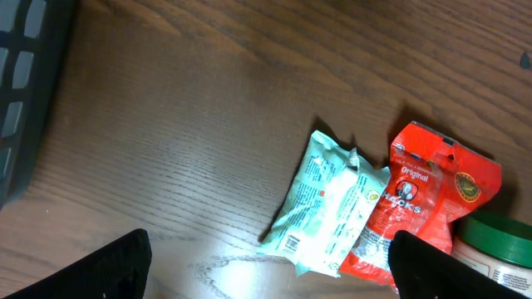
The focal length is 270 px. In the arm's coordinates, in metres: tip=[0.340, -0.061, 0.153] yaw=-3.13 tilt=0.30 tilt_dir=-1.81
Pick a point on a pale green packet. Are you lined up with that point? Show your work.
Pale green packet: at (338, 186)
Going straight down, the gripper lands at: (254, 156)
Offset right in the picture ≈ 0.074 m
Offset up in the picture ≈ -0.021 m
Picture right, in the arm's axes = (cos(yaw), sin(yaw)) = (cos(-3.13), sin(-3.13)) = (-1.000, -0.012)
Picture up, in the arm's axes = (-sin(yaw), cos(yaw)) = (0.012, -1.000)
Move = offset right × picture right + offset up × picture up = 0.074 × (-1.000, -0.012) + (-0.021) × (0.012, -1.000) = (-0.074, 0.020) m
Target = tip + move = (0.340, -0.061) + (-0.074, 0.020) = (0.266, -0.041) m
Distance to move = √((-0.074)² + 0.020²) = 0.077 m
Lined up (within 0.02 m)? 0.077 ≥ 0.02, so no
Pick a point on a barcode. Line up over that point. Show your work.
Barcode: at (293, 241)
Going straight down, the gripper lands at: (254, 156)
Offset right in the picture ≈ 0.035 m
Offset up in the picture ≈ -0.076 m
Picture right, in the arm's axes = (cos(yaw), sin(yaw)) = (cos(-3.13), sin(-3.13)) = (-1.000, -0.012)
Picture up, in the arm's axes = (-sin(yaw), cos(yaw)) = (0.012, -1.000)
Move = offset right × picture right + offset up × picture up = 0.035 × (-1.000, -0.012) + (-0.076) × (0.012, -1.000) = (-0.036, 0.076) m
Target = tip + move = (0.340, -0.061) + (-0.036, 0.076) = (0.304, 0.015) m
Distance to move = √((-0.036)² + 0.076²) = 0.084 m
Lined up before the move (within 0.02 m)? 0.084 ≥ 0.02, so no
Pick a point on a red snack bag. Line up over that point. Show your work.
Red snack bag: at (445, 178)
Going straight down, the gripper lands at: (254, 156)
Offset right in the picture ≈ 0.169 m
Offset up in the picture ≈ -0.014 m
Picture right, in the arm's axes = (cos(yaw), sin(yaw)) = (cos(-3.13), sin(-3.13)) = (-1.000, -0.012)
Picture up, in the arm's axes = (-sin(yaw), cos(yaw)) = (0.012, -1.000)
Move = offset right × picture right + offset up × picture up = 0.169 × (-1.000, -0.012) + (-0.014) × (0.012, -1.000) = (-0.169, 0.012) m
Target = tip + move = (0.340, -0.061) + (-0.169, 0.012) = (0.171, -0.049) m
Distance to move = √((-0.169)² + 0.012²) = 0.169 m
Lined up before the move (within 0.02 m)? 0.169 ≥ 0.02, so no
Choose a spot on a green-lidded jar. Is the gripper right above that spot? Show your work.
Green-lidded jar: at (492, 246)
Going straight down, the gripper lands at: (254, 156)
Offset right in the picture ≈ 0.201 m
Offset up in the picture ≈ -0.068 m
Picture right, in the arm's axes = (cos(yaw), sin(yaw)) = (cos(-3.13), sin(-3.13)) = (-1.000, -0.012)
Picture up, in the arm's axes = (-sin(yaw), cos(yaw)) = (0.012, -1.000)
Move = offset right × picture right + offset up × picture up = 0.201 × (-1.000, -0.012) + (-0.068) × (0.012, -1.000) = (-0.202, 0.066) m
Target = tip + move = (0.340, -0.061) + (-0.202, 0.066) = (0.138, 0.005) m
Distance to move = √((-0.202)² + 0.066²) = 0.213 m
Lined up (within 0.02 m)? 0.213 ≥ 0.02, so no
